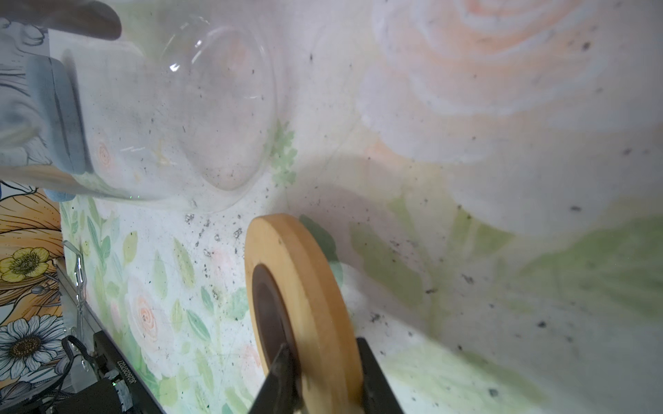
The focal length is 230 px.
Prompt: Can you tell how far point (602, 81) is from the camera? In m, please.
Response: I'd say 0.068 m.

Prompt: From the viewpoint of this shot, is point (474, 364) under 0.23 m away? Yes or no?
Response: Yes

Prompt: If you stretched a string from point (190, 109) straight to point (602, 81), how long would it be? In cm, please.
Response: Just about 20.9 cm.

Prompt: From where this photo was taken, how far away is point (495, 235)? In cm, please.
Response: Looks like 8.6 cm.

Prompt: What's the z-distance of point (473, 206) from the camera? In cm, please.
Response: Point (473, 206) sits about 8.9 cm away.

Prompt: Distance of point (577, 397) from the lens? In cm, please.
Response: Looks like 8.0 cm.

